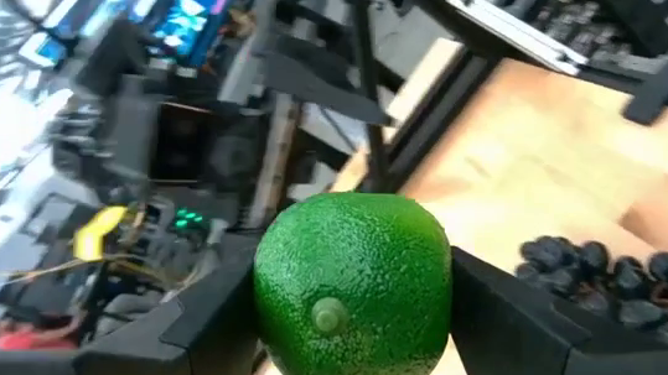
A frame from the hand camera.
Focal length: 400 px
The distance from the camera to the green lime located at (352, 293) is 82 millimetres.
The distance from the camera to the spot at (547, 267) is 284 millimetres.
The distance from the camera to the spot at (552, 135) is 382 millimetres.
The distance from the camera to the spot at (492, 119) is 458 millimetres.
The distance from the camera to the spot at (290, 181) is 260 millimetres.
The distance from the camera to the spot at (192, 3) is 1485 millimetres.
